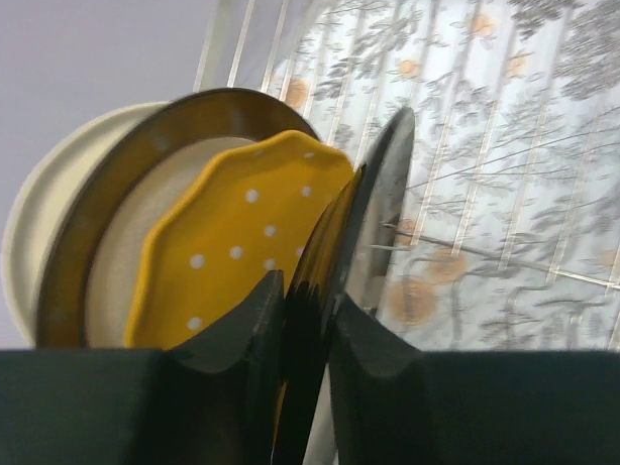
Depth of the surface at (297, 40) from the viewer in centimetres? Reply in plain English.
It's 36.3 cm away.
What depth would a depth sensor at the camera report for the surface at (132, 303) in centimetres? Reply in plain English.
Depth: 18.0 cm.
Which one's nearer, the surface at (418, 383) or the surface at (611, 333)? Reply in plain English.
I'd say the surface at (418, 383).
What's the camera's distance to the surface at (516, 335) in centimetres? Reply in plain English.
28.4 cm.
